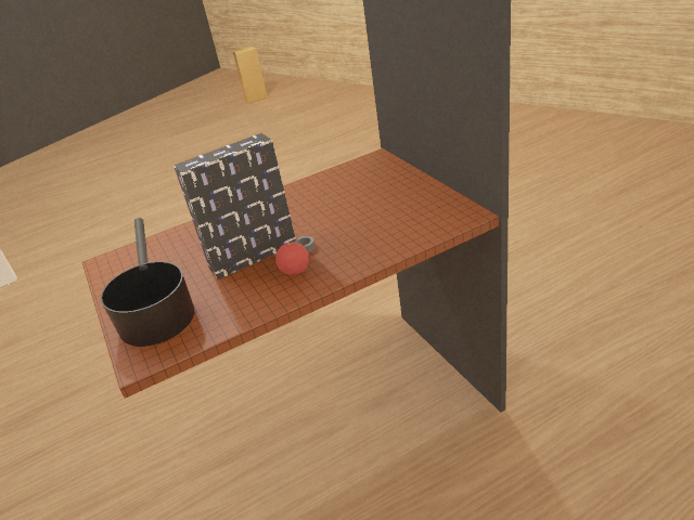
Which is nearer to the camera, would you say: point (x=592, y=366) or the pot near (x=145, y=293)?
the pot near (x=145, y=293)
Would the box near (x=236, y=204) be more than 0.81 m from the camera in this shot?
yes
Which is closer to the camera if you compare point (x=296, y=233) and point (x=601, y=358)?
point (x=296, y=233)
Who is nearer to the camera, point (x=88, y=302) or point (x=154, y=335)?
point (x=154, y=335)
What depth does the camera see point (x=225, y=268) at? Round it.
1.4 m
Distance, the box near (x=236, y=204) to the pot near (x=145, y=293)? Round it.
0.3 m
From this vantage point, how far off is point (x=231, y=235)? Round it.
1.3 m
